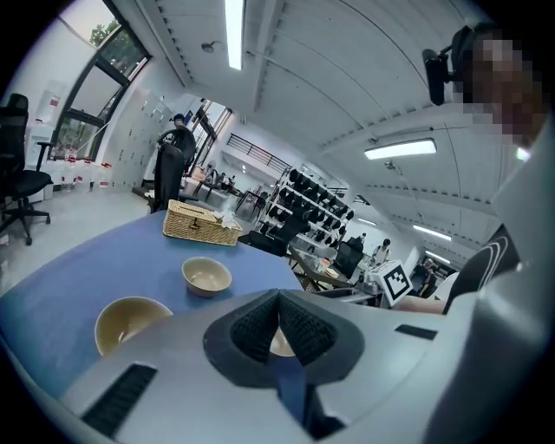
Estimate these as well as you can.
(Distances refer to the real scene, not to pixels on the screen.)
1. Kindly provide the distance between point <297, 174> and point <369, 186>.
Roughly 259.5 centimetres in a straight line.
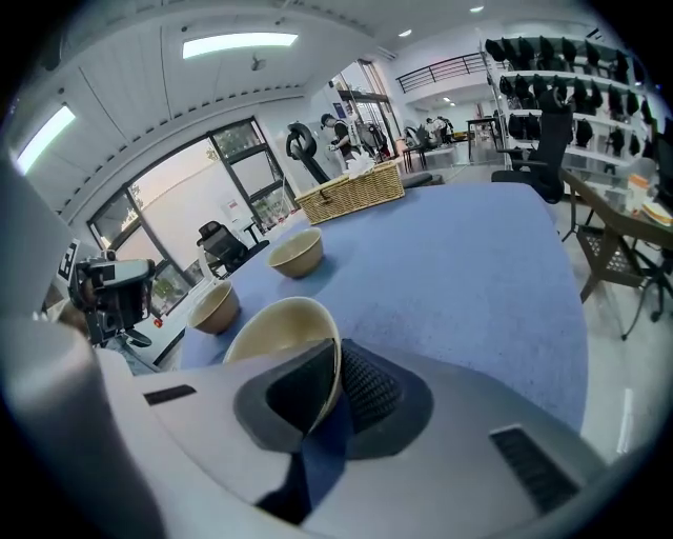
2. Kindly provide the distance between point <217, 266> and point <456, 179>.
Roughly 390.4 centimetres in a straight line.
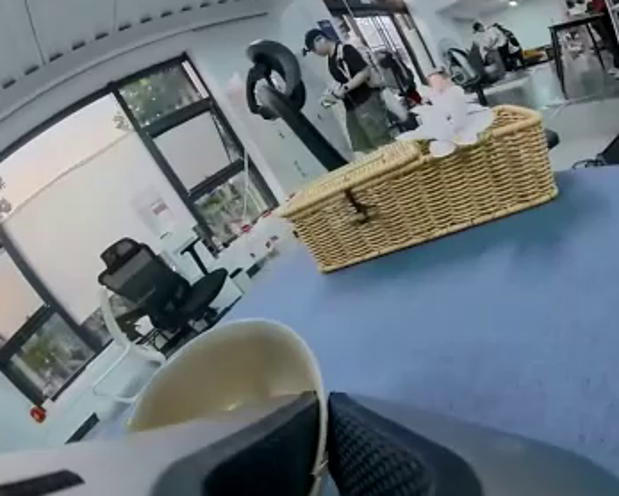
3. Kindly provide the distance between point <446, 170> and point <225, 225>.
Roughly 313.4 centimetres in a straight line.
